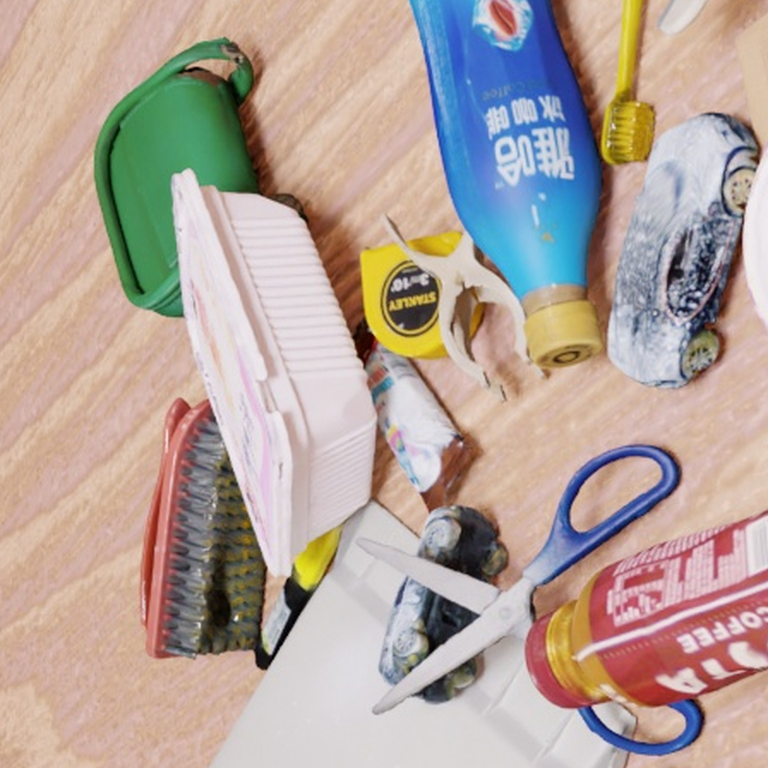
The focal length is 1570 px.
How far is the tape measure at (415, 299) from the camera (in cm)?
73.1
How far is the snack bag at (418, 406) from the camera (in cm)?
75.3
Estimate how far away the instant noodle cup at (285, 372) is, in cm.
77.5
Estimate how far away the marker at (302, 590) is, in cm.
85.0
